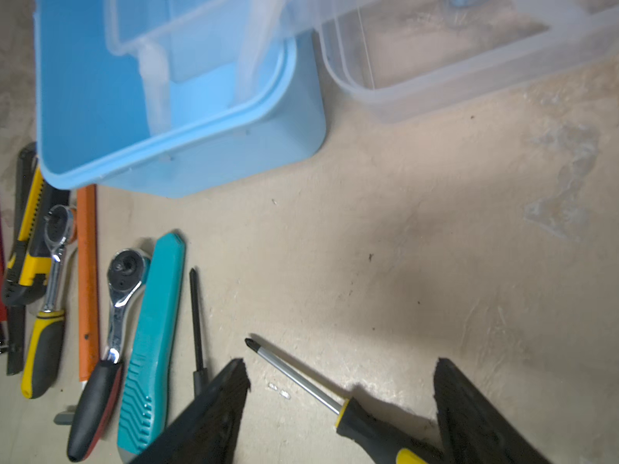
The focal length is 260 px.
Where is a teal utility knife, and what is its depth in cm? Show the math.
Pixel: (141, 424)
Edges: (133, 345), (171, 350)
Size in pixels = sqrt((171 - 133)^2 + (350 - 345)^2) = 38 px
Physical size ≈ 2.7 cm
Depth = focal length * physical size / size in pixels = 260 * 2.7 / 38 = 18.5 cm
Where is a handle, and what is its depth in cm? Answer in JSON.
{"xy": [98, 398], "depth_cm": 19.1}
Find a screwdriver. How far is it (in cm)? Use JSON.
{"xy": [389, 447], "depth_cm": 13.4}
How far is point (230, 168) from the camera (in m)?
0.17
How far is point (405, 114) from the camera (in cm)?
16.3
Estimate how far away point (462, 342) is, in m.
0.14
